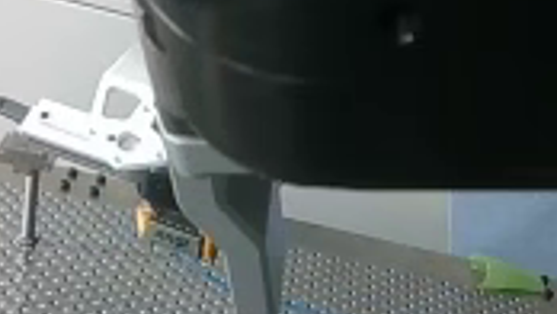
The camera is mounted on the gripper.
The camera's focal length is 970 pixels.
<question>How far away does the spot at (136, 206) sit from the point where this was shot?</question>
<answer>Around 103.1 cm</answer>
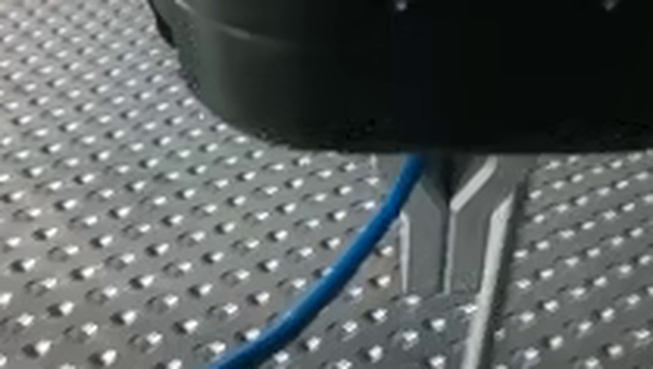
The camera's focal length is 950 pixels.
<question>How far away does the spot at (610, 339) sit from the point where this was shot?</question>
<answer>Around 31.8 cm</answer>
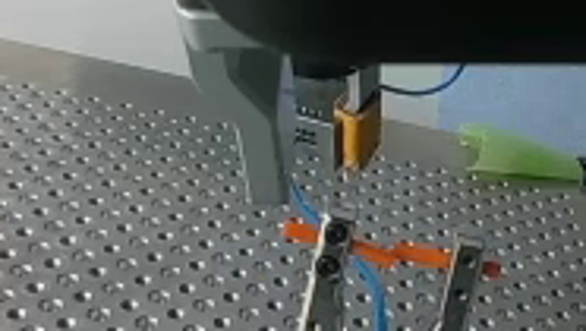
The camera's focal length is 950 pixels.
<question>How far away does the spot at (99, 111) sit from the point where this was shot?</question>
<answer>Around 59.5 cm</answer>
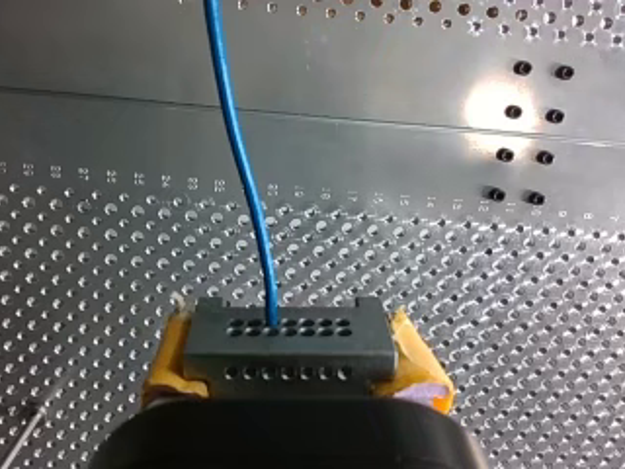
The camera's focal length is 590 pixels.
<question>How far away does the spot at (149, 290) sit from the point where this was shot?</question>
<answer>Around 45.5 cm</answer>
